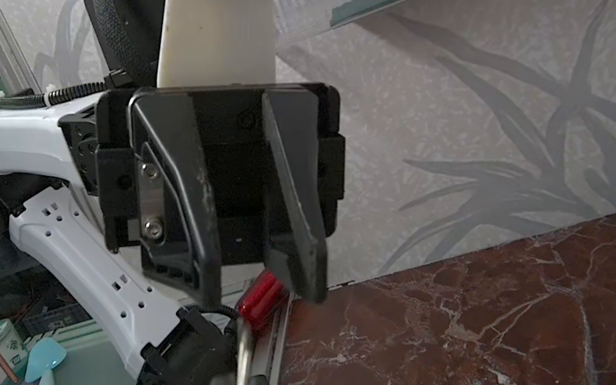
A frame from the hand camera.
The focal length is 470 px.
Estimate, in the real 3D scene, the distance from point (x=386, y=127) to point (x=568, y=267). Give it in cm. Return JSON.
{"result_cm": 26.1}
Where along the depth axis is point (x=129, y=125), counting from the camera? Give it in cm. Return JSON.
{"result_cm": 17.2}
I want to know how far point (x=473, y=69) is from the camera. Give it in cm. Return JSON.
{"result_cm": 66.3}
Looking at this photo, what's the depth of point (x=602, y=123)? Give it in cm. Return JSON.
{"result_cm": 68.1}
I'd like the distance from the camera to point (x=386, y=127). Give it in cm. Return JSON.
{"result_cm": 70.3}
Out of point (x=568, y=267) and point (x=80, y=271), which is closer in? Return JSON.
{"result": "point (x=80, y=271)"}
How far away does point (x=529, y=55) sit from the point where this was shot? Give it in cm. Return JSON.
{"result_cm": 65.2}
